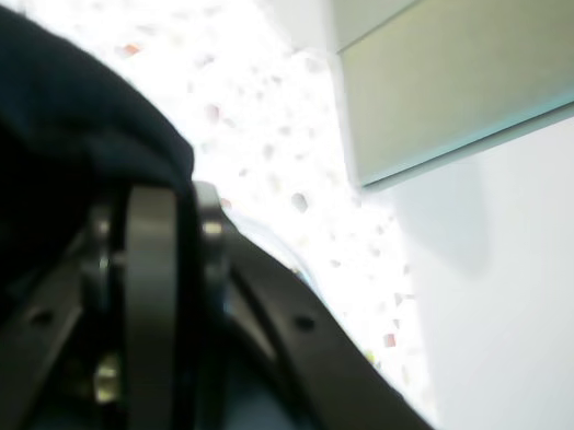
How much distance separates the camera from the surface at x=259, y=74? Report lengths in centimetres. Reply in plain English.
Answer: The camera sees the surface at x=259, y=74 at a depth of 42.1 cm.
When you look at this photo, can you tell me which of the two, the surface at x=214, y=266 or the surface at x=313, y=9, is positioned farther away from the camera that took it? Reply in plain English.
Answer: Between the surface at x=313, y=9 and the surface at x=214, y=266, the one that lies farther from the camera is the surface at x=313, y=9.
Range to the surface at x=490, y=30? Report lengths in centimetres. Reply in plain English.
Answer: Along the camera's viewing axis, the surface at x=490, y=30 is 38.9 cm out.
camera to the surface at x=429, y=394 distance pls
Report lengths in centimetres. Reply in plain English.
Answer: Along the camera's viewing axis, the surface at x=429, y=394 is 44.7 cm out.
I want to know how far the surface at x=209, y=417 is from the camera. Report lengths in centimetres. Reply in plain English.
Answer: The estimated depth of the surface at x=209, y=417 from the camera is 9.6 cm.
For this image, determine the depth of the surface at x=1, y=358. Report lengths in centimetres. Reply in plain English.
Answer: Looking through the camera, the surface at x=1, y=358 is about 7.0 cm away.
